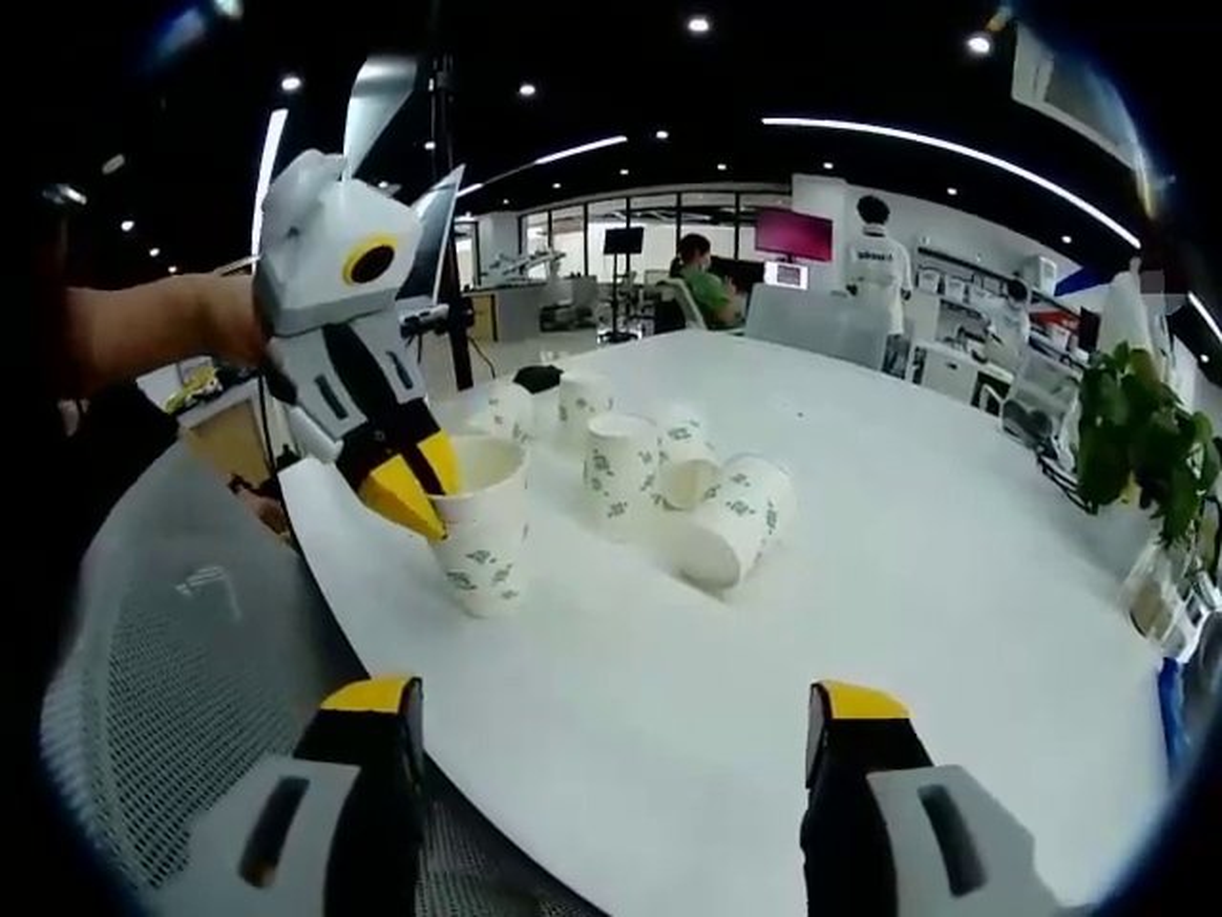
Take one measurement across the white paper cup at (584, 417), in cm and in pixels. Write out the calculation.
Real size ≈ 7.8 cm
Endpoints: (583, 448), (587, 374)
Size in pixels = √((587 - 583)² + (448 - 374)²) = 74 px
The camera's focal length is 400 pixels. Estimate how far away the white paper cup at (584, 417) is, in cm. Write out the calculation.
Depth = focal length · real size / size in pixels = 400 · 7.8 / 74 = 42.2 cm
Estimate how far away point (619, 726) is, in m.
0.184
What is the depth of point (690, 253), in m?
2.011
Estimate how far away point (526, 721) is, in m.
0.185
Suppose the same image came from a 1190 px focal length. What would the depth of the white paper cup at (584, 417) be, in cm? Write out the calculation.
Depth = focal length · real size / size in pixels = 1190 · 7.8 / 74 = 125.4 cm
